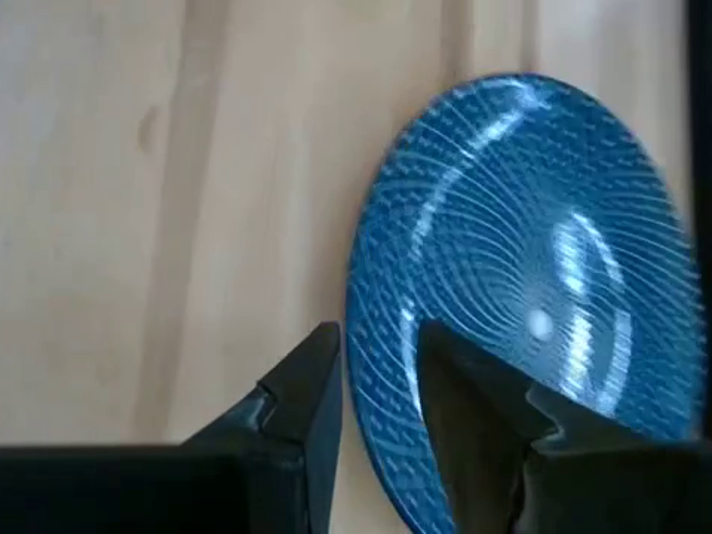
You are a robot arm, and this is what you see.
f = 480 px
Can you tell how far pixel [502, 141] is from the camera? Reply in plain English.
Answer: 21.4 centimetres from the camera.
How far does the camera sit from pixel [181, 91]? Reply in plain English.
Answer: Approximately 15.5 centimetres.
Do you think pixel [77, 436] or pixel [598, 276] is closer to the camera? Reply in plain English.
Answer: Should be pixel [77, 436].
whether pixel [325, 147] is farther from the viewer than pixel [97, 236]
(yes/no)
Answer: yes
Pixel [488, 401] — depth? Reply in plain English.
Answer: Its depth is about 7.0 centimetres.
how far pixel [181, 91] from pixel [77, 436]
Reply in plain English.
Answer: roughly 11.1 centimetres
